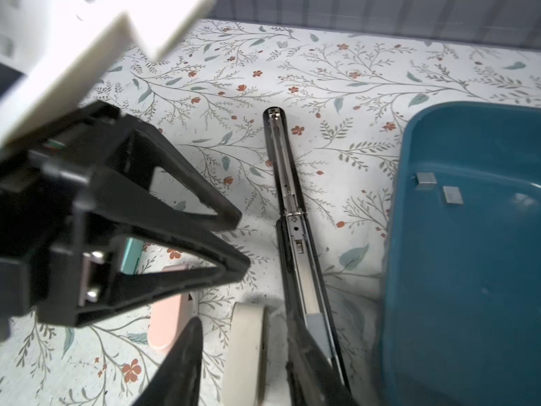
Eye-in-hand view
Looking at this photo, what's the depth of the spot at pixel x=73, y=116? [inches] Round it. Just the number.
4
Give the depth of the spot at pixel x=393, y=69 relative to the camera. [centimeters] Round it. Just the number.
35
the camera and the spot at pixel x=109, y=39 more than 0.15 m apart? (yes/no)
No
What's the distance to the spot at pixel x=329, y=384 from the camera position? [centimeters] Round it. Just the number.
7
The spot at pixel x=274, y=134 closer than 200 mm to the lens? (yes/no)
No
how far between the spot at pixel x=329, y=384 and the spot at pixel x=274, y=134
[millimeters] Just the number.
229
